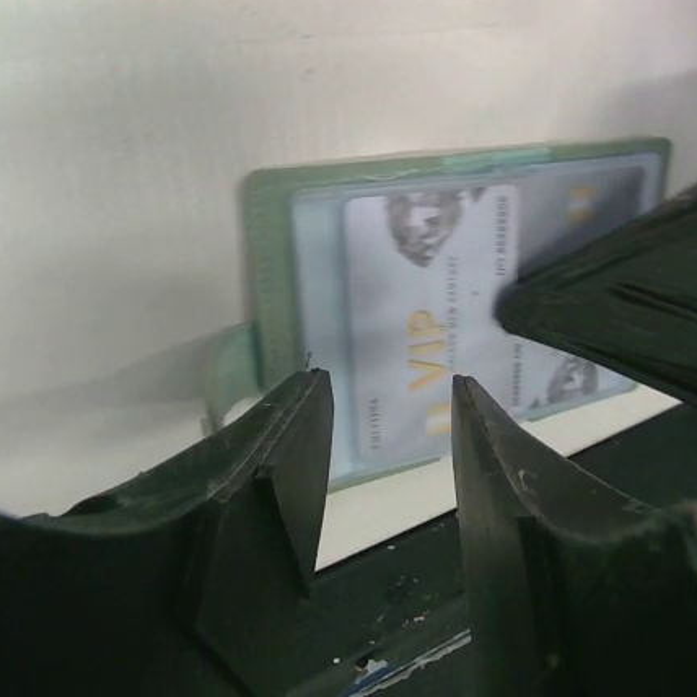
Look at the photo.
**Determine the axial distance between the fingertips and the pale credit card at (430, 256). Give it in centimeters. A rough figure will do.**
Looks like 5 centimeters.

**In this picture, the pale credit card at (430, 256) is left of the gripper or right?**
right

